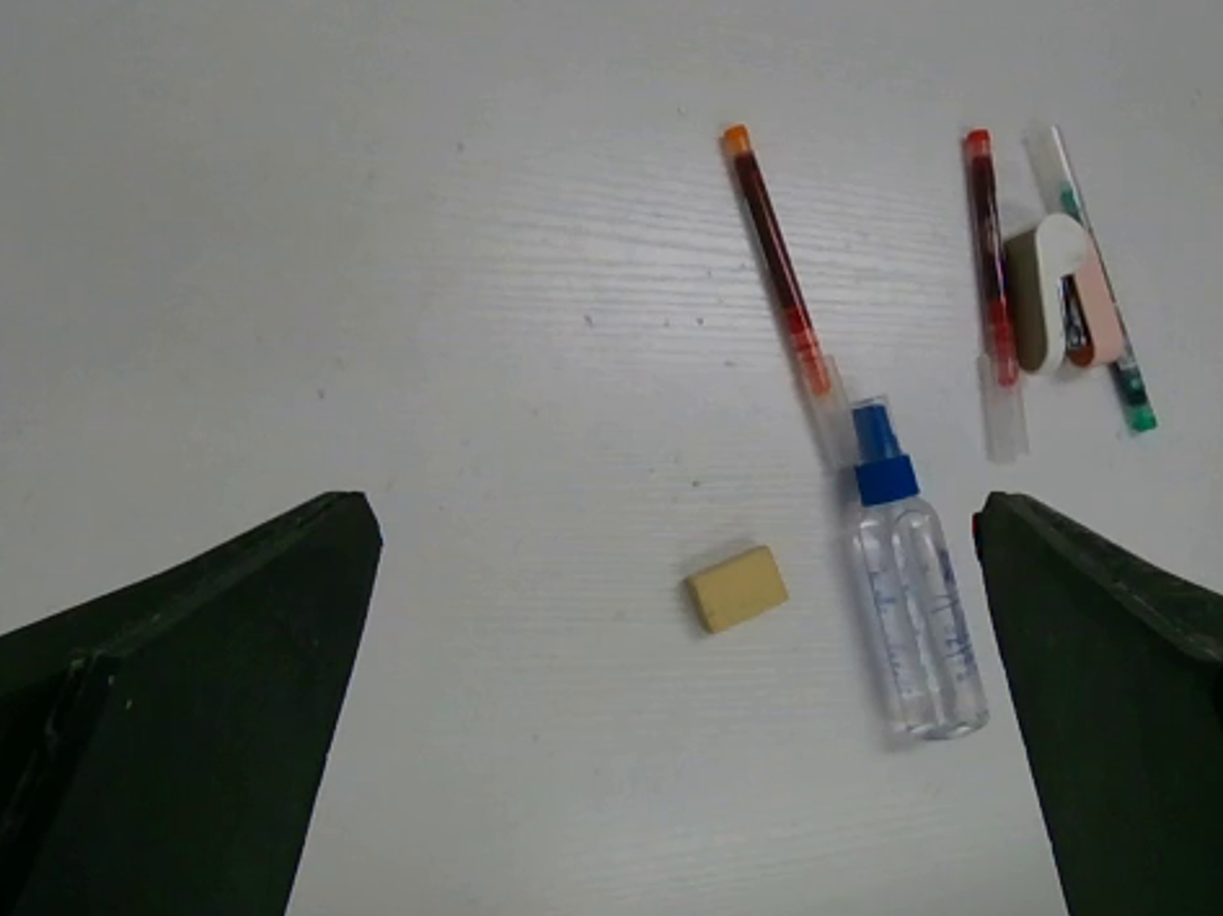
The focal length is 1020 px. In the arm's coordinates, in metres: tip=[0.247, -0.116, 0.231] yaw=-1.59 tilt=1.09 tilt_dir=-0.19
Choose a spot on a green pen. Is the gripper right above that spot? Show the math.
Green pen: pixel (1045, 143)
Where the gripper would land: (512, 553)
Offset right in the picture ~ 0.231 m
Offset up in the picture ~ 0.180 m
Picture right, in the arm's axes = (cos(yaw), sin(yaw)) = (cos(-1.59), sin(-1.59)) = (-0.019, -1.000)
Picture up, in the arm's axes = (-sin(yaw), cos(yaw)) = (1.000, -0.019)
Move = offset right * picture right + offset up * picture up = 0.231 * (-0.019, -1.000) + 0.180 * (1.000, -0.019) = (0.176, -0.234) m
New position = tip + move = (0.247, -0.116) + (0.176, -0.234) = (0.423, -0.350) m
Length of the move = sqrt(0.176**2 + (-0.234)**2) = 0.293 m
Lined up (within 0.02 m)? 0.293 >= 0.02, so no
